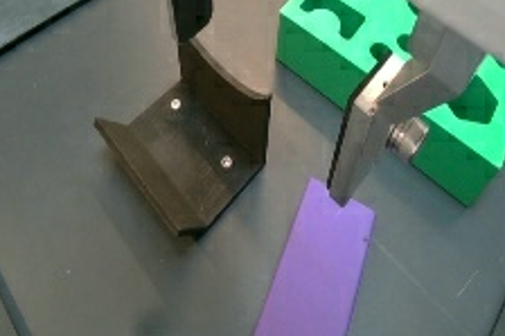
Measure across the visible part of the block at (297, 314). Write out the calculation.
Physical span ≈ 5.6 cm
Endpoints: (266, 304), (346, 331)
Apparent span = √((346 − 266)² + (331 − 304)²) = 84 px
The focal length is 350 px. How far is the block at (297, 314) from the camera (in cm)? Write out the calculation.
Distance from the camera = focal length × physical span / apparent span = 350 × 5.6 / 84 = 23.3 cm
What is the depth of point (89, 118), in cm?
36.4
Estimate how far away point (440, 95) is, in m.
0.10
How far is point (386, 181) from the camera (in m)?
0.34
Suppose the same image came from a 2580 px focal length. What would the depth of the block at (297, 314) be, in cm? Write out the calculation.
Distance from the camera = focal length × physical span / apparent span = 2580 × 5.6 / 84 = 172.0 cm
